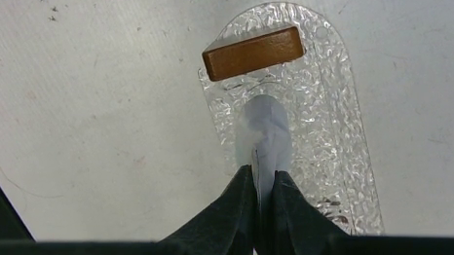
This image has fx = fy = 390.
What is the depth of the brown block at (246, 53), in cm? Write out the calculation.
Physical size ≈ 5.8 cm
Opposite edges: (205, 65), (300, 39)
Apparent size = √((300 − 205)² + (65 − 39)²) = 98 px
Depth = focal length × physical size / apparent size = 390 × 5.8 / 98 = 23.1 cm
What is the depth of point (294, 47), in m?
0.228
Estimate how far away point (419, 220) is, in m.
0.364
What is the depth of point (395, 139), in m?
0.337
